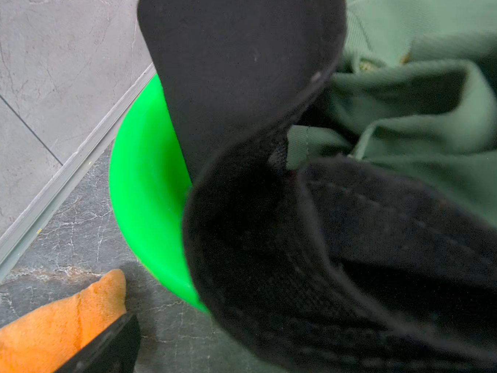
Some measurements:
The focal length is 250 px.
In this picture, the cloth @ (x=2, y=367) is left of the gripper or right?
My answer: left.

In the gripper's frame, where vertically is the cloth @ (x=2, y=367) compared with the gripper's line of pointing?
Nudge it 1.8 cm down.

